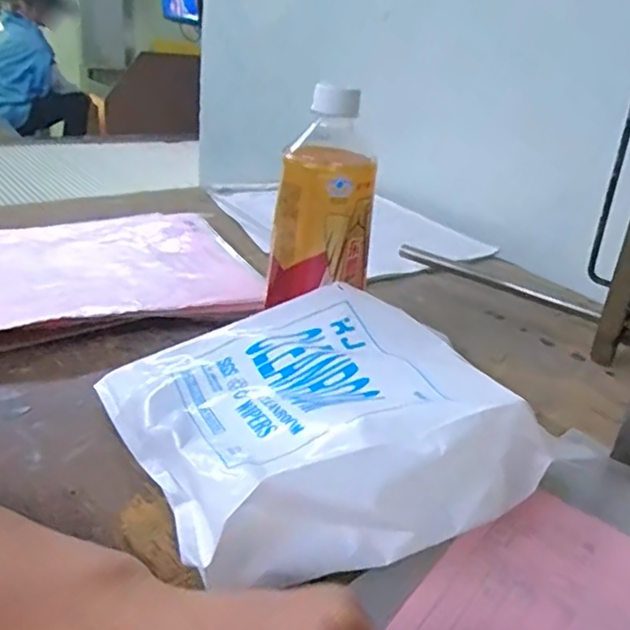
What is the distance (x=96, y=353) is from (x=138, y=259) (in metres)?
0.13

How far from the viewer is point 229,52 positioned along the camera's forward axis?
1.10 meters

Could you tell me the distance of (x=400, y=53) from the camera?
2.733 ft

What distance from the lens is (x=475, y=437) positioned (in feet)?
0.91

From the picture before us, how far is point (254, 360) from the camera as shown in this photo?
1.222 feet

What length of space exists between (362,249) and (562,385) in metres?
0.18

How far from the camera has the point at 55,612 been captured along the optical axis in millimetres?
183

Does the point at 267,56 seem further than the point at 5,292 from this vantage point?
Yes

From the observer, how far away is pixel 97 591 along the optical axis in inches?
7.53

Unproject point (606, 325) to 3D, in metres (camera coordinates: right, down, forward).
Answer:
(0.224, 0.008, 0.466)

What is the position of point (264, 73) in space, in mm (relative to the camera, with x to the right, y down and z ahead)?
(-86, -415, 1066)

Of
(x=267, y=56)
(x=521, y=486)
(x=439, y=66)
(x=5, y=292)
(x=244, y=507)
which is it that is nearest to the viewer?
(x=244, y=507)

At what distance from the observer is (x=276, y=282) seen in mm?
442

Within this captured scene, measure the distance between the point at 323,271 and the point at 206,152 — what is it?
88.9 cm

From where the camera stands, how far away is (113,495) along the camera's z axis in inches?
12.25

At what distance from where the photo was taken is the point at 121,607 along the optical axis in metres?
0.19

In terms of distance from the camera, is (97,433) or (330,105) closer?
(97,433)

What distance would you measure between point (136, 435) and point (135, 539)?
53mm

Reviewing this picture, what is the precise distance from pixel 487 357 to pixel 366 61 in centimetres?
58.8

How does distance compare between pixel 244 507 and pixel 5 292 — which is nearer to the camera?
pixel 244 507

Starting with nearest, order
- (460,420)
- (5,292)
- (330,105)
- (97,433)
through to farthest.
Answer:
(460,420), (97,433), (330,105), (5,292)

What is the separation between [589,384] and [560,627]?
235mm

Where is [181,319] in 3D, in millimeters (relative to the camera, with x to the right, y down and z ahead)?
(-101, 4, 468)
